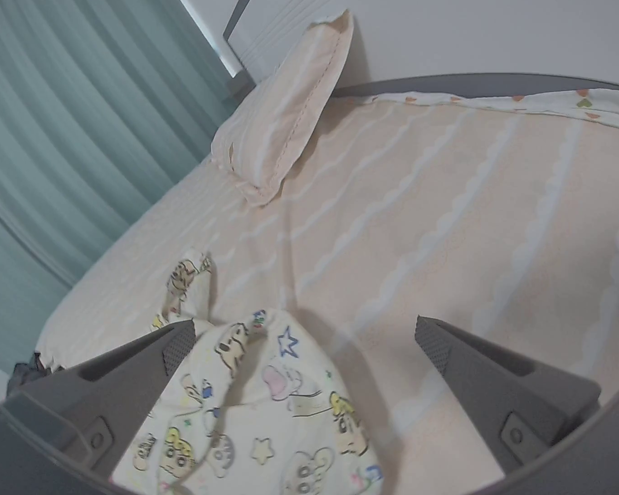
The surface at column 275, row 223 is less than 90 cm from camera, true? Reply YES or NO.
YES
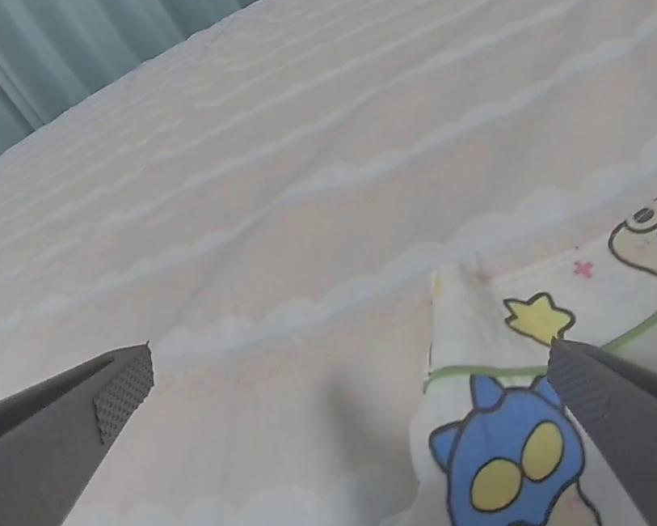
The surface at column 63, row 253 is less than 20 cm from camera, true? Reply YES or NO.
NO
